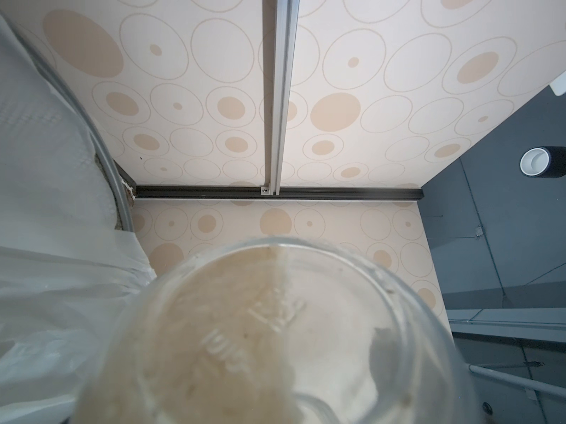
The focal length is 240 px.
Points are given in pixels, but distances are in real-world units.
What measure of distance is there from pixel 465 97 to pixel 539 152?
162.4 centimetres

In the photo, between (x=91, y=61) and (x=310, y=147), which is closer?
(x=91, y=61)

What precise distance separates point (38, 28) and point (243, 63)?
309mm

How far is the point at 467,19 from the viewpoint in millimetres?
368

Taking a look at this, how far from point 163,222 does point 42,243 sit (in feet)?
2.08

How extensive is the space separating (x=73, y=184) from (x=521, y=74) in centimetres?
69.7

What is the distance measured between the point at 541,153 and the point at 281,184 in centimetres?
180.0

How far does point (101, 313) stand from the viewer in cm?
15.6

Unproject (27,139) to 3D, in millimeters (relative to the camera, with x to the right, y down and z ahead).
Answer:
(-141, -37, 125)

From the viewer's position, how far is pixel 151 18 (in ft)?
1.14

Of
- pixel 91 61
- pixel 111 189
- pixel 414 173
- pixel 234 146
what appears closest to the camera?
pixel 111 189

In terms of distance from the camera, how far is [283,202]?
0.81m

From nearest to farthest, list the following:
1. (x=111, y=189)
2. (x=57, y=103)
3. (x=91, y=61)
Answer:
(x=57, y=103)
(x=111, y=189)
(x=91, y=61)

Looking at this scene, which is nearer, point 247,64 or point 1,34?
point 1,34

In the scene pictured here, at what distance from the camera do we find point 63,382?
0.464 feet

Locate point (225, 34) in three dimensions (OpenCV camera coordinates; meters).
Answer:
(-0.091, -0.263, 0.371)

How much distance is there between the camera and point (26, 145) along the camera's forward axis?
12.7cm

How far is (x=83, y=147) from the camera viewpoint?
0.14m

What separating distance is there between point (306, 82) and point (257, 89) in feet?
0.32

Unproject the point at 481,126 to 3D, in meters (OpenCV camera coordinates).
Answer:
(0.474, -0.191, 0.580)

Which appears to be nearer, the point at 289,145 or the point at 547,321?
the point at 289,145

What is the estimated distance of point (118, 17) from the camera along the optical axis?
342 mm

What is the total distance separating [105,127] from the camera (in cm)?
52.8
